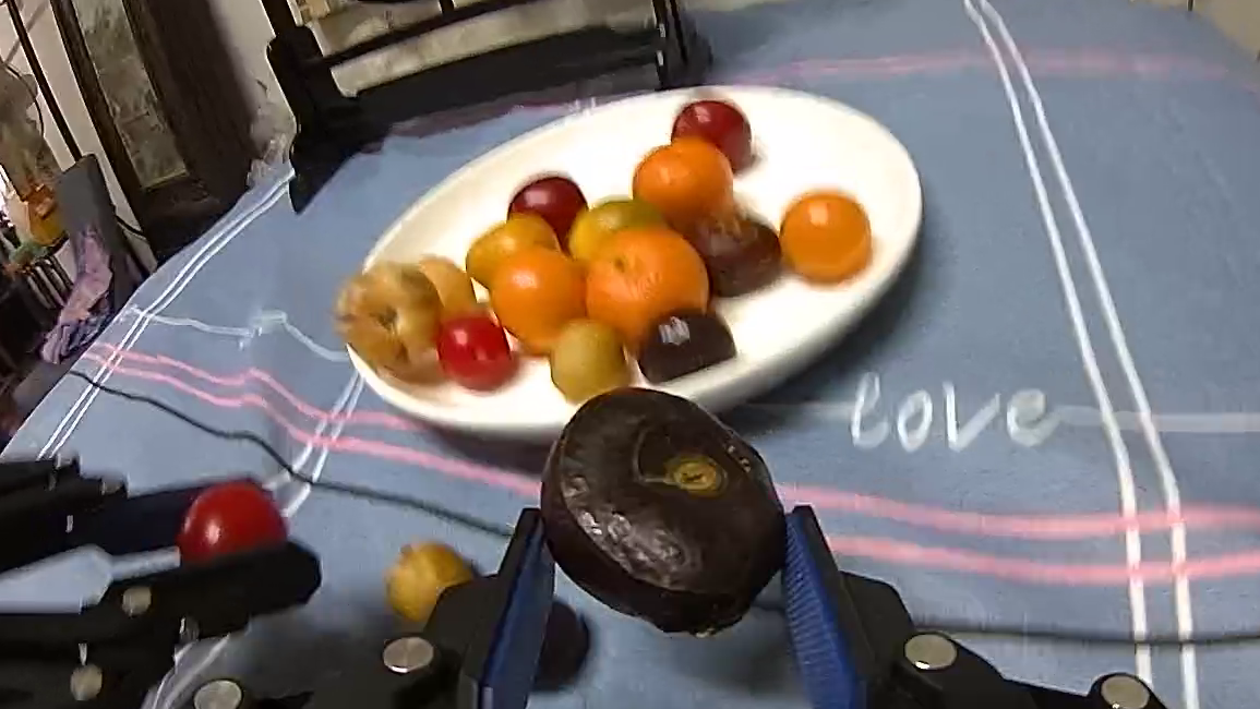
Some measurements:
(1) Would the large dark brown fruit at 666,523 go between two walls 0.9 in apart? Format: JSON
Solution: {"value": false}
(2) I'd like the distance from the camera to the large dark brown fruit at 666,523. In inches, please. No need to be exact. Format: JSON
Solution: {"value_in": 4}
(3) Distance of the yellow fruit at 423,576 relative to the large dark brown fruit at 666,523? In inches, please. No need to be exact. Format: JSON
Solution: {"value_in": 4}
